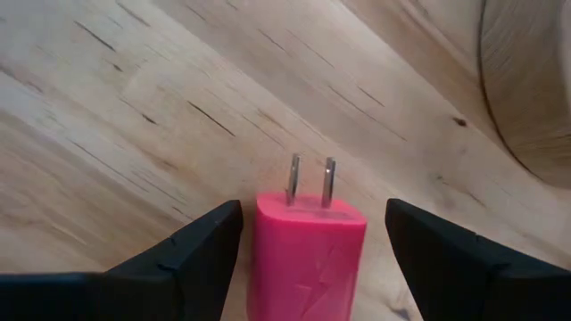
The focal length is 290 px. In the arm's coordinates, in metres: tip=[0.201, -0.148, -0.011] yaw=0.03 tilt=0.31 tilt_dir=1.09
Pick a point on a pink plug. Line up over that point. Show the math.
Pink plug: at (307, 254)
Going straight down, the gripper lands at: (319, 209)
Offset right in the image ≈ -0.009 m
Offset up in the image ≈ -0.006 m
Image right, in the arm's axes = (cos(yaw), sin(yaw)) = (cos(0.03), sin(0.03)) = (1.000, 0.030)
Image up, in the arm's axes = (-sin(yaw), cos(yaw)) = (-0.030, 1.000)
Move = offset right × image right + offset up × image up = -0.009 × (1.000, 0.030) + (-0.006) × (-0.030, 1.000) = (-0.009, -0.006) m
Goal = tip + move = (0.201, -0.148) + (-0.009, -0.006) = (0.192, -0.154) m
Distance to move = √((-0.009)² + (-0.006)²) = 0.011 m
Lined up to begin with (within 0.02 m)? 0.011 < 0.02, so yes
